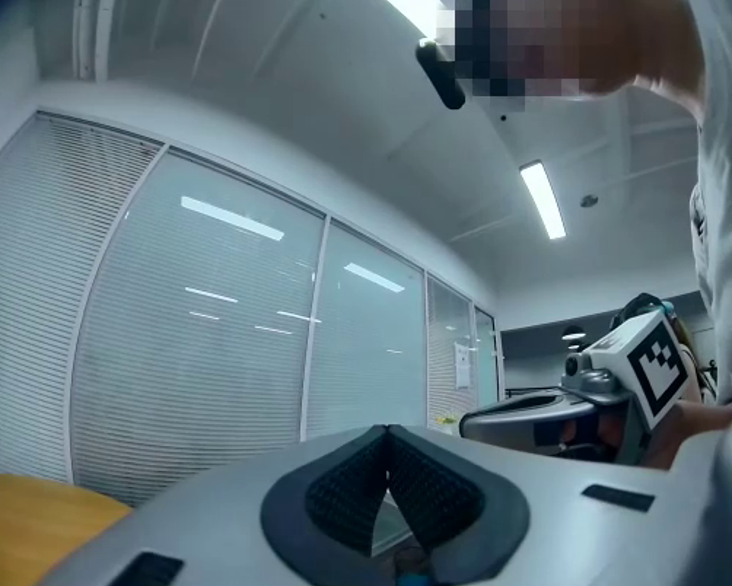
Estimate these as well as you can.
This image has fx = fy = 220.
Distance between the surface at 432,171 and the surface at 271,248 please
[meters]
About 2.11m.
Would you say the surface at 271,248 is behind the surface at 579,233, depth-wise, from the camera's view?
Nope.
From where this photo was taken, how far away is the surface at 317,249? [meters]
About 1.41m.
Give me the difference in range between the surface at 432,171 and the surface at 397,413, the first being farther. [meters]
About 0.97m.
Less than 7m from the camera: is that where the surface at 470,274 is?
Yep.
